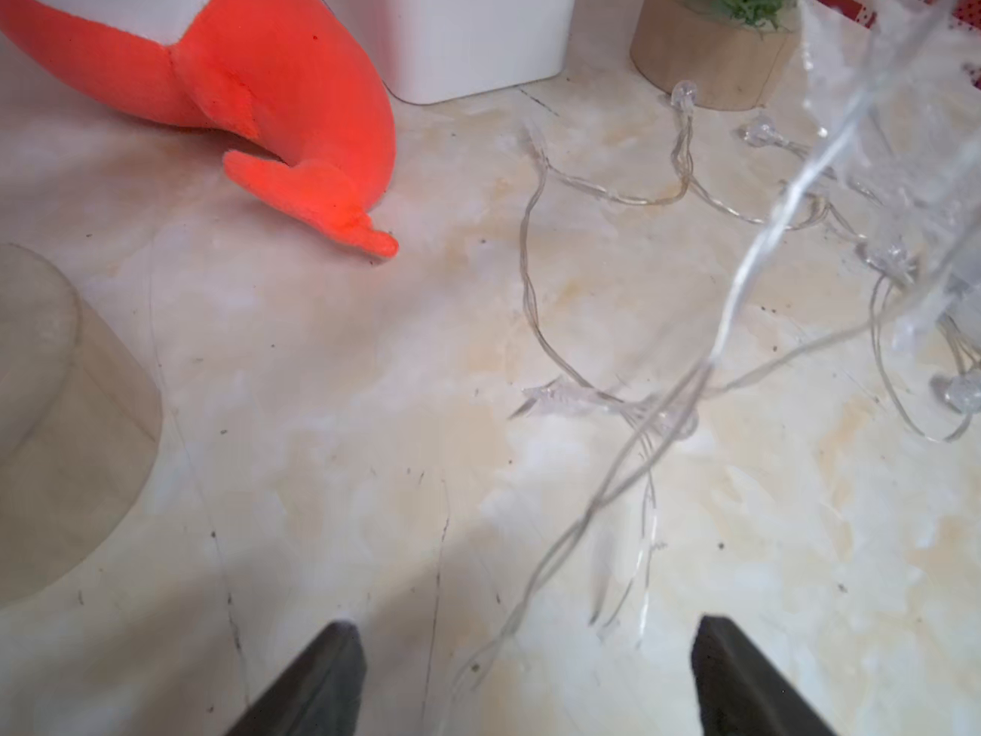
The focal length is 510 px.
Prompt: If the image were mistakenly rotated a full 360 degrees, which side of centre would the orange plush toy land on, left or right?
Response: Left

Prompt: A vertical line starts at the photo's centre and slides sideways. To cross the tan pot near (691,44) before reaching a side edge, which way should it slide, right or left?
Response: Right

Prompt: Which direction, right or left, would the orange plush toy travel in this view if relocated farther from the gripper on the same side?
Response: Left

